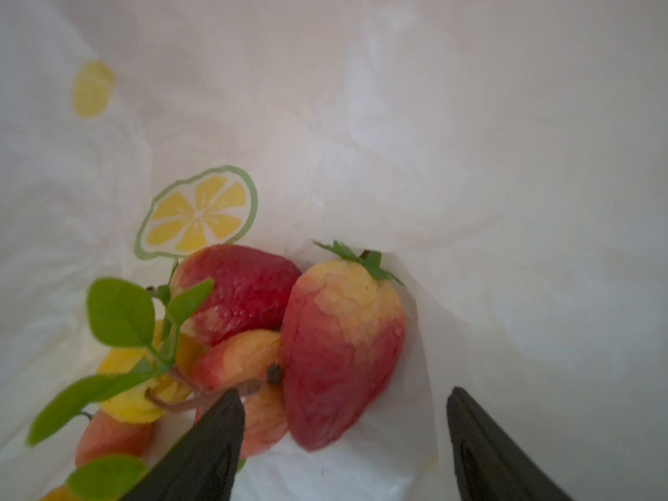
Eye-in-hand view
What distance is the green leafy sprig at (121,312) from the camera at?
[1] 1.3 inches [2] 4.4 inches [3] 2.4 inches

[2] 4.4 inches

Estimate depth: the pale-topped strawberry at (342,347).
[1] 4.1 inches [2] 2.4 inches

[1] 4.1 inches

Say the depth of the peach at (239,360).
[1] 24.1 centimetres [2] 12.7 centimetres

[2] 12.7 centimetres

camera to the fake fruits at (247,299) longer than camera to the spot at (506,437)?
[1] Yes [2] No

[1] Yes

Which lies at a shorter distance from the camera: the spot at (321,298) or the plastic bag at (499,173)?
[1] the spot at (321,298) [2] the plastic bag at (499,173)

[1] the spot at (321,298)

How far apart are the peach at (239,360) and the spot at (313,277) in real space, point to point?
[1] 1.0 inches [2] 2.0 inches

[2] 2.0 inches

